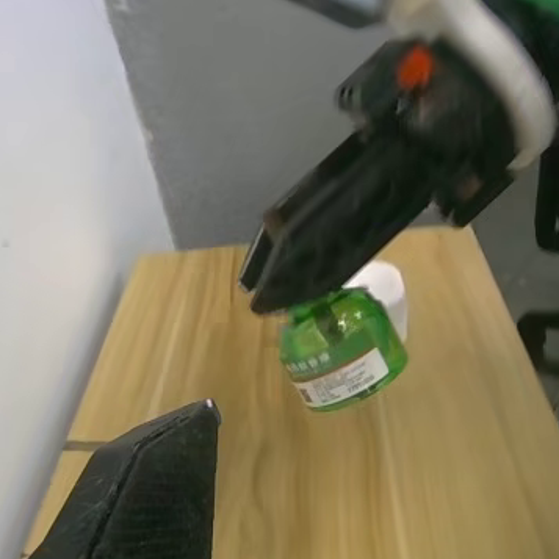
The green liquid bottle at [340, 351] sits 21.8cm from the camera.
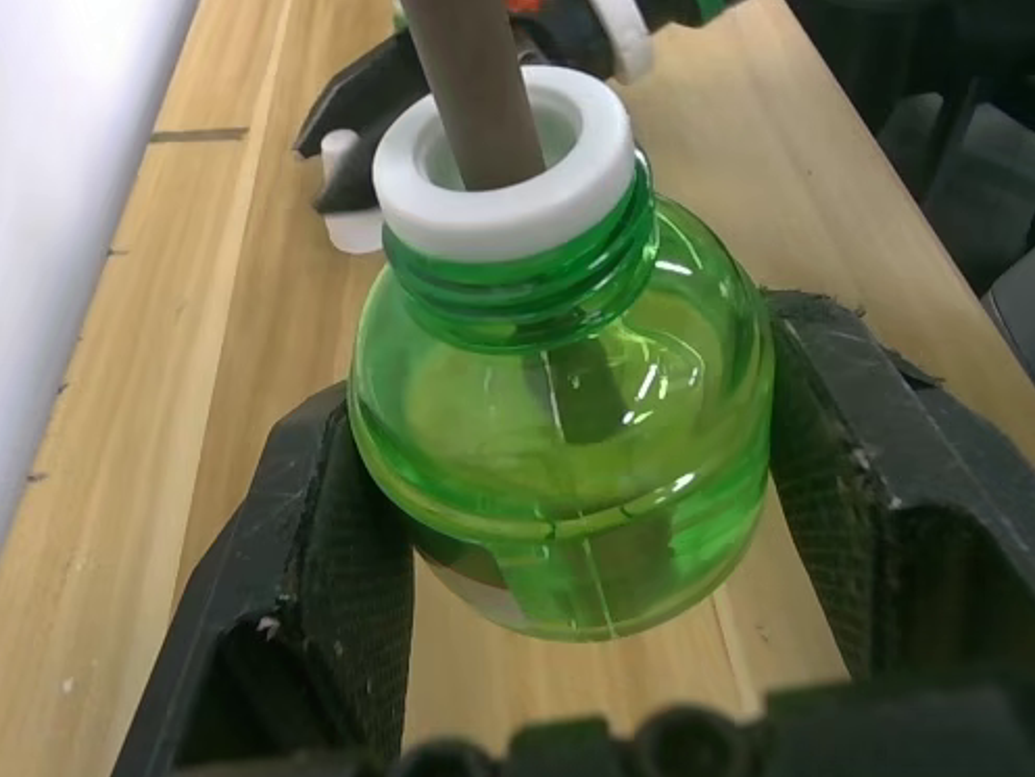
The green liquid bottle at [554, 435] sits 7.3cm from the camera.
